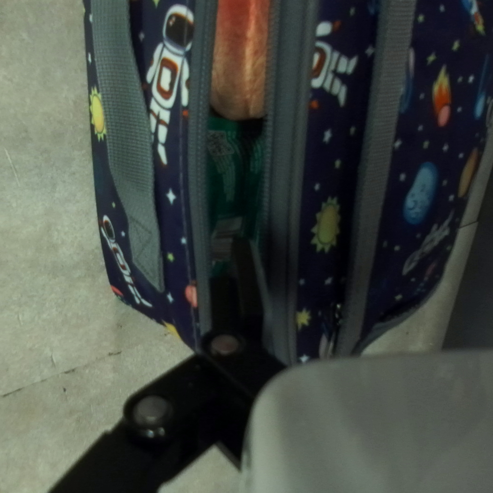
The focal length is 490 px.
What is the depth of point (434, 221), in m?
0.214
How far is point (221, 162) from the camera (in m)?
0.174
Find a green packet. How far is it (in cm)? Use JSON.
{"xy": [234, 161], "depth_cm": 17.7}
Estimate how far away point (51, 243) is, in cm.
22.9
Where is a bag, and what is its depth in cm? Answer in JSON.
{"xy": [332, 180], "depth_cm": 16.8}
